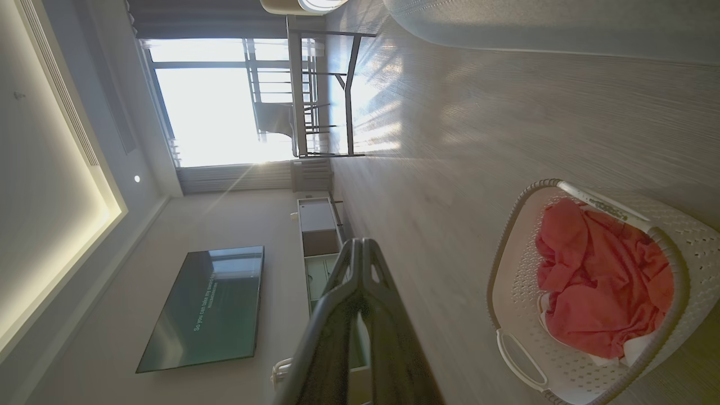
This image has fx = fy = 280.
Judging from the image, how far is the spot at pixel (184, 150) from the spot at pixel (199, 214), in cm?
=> approx 100.9 centimetres
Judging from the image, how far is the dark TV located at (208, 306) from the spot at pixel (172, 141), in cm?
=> approx 260.1 centimetres
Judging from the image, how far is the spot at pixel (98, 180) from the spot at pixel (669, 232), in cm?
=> approx 392.6 centimetres
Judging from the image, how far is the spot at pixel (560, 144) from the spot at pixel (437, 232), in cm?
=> approx 55.3 centimetres
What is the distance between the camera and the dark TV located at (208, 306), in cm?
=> It's about 236.0 centimetres away.
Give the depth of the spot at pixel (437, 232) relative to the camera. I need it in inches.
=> Looks like 39.5 inches.
